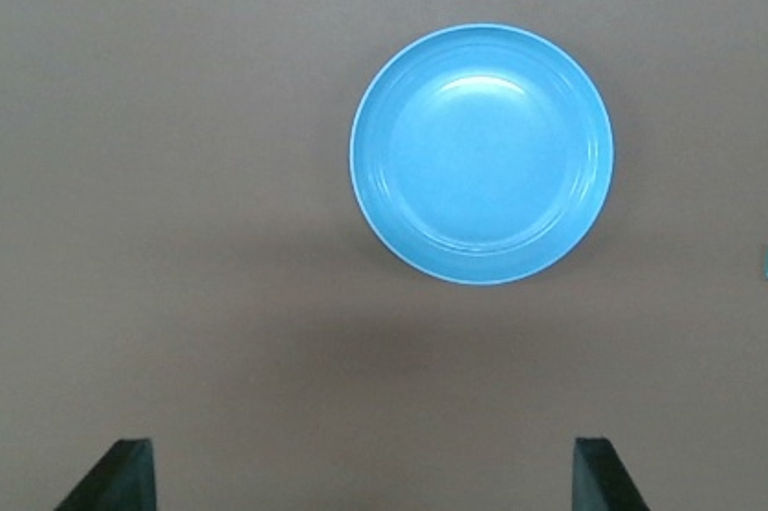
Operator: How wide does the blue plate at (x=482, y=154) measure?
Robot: 7.8 in
